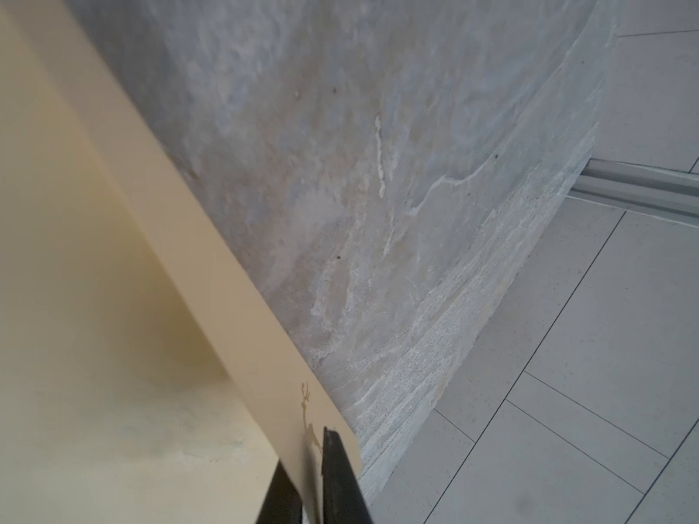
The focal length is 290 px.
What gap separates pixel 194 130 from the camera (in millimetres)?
61

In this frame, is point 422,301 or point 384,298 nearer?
point 384,298

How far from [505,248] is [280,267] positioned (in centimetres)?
22.8

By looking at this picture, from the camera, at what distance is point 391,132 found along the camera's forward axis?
0.11 m

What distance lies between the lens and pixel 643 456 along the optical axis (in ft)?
0.98

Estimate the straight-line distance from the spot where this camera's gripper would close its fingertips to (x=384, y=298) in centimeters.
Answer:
7.7

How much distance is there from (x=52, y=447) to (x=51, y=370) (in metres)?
0.02

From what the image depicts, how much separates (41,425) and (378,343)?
0.14m

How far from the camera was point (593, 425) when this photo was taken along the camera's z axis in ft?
1.05

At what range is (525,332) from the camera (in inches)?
14.68

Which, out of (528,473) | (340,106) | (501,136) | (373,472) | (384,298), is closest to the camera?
(340,106)

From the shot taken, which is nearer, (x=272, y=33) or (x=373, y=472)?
(x=272, y=33)

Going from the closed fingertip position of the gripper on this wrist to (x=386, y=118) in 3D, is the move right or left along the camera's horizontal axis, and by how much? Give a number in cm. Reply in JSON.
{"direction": "right", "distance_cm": 2.4}

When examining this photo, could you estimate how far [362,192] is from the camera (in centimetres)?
10.7

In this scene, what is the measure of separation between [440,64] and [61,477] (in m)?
0.17

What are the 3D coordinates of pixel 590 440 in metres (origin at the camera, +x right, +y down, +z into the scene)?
(0.239, 0.168, 0.317)

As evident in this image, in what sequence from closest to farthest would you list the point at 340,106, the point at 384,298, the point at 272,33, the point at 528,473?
the point at 272,33, the point at 340,106, the point at 384,298, the point at 528,473

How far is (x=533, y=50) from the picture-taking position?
156 millimetres

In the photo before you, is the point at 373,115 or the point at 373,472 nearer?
the point at 373,115

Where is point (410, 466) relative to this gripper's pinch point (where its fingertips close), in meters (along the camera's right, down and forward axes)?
(0.090, 0.189, 0.284)

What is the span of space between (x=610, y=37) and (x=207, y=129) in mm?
276

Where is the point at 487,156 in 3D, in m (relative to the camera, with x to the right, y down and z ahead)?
(0.071, -0.051, 0.168)

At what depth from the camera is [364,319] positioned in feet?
0.47

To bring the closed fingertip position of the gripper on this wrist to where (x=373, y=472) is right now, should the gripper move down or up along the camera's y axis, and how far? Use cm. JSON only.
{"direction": "down", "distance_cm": 12.6}

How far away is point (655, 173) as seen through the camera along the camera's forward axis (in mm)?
347

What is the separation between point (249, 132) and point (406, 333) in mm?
150

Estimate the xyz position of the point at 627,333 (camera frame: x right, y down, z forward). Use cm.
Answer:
(28.0, 6.9, 33.5)
